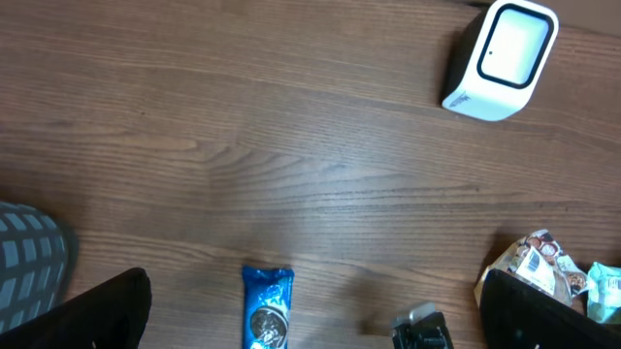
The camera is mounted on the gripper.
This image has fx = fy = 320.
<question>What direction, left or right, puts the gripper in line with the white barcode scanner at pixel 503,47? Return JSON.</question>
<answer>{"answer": "right"}</answer>
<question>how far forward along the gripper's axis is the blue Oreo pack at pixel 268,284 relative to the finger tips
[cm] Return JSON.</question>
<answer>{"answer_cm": 19.8}</answer>
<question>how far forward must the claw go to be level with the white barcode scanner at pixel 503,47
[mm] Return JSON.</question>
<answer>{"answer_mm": 321}</answer>
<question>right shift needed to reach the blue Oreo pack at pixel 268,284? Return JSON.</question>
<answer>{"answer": false}</answer>
